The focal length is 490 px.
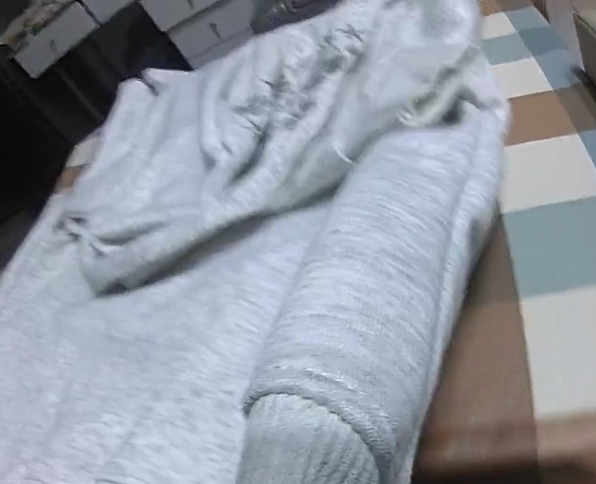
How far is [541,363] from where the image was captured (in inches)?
7.25

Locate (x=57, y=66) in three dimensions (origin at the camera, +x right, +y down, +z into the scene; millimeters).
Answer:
(-985, -777, 1792)

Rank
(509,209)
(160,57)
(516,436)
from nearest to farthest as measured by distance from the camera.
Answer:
(516,436), (509,209), (160,57)

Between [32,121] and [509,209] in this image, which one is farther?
[32,121]

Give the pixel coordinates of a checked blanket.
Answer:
(566, 243)

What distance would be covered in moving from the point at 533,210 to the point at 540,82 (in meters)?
0.145

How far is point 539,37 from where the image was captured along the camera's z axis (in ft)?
1.242

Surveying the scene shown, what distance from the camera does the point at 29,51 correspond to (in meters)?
1.596

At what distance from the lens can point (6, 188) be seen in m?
2.152

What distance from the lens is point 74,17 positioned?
4.985 feet

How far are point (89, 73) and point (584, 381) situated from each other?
7.190 ft

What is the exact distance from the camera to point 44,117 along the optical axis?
1.812 m

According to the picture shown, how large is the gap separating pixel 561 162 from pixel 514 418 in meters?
0.165

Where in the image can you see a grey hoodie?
(110, 371)

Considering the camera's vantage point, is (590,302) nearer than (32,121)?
Yes

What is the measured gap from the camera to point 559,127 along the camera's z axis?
0.935ft

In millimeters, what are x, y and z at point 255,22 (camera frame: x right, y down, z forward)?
(-124, -648, 1335)

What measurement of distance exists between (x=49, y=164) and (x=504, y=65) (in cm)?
209.2

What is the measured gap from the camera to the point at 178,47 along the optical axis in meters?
1.612
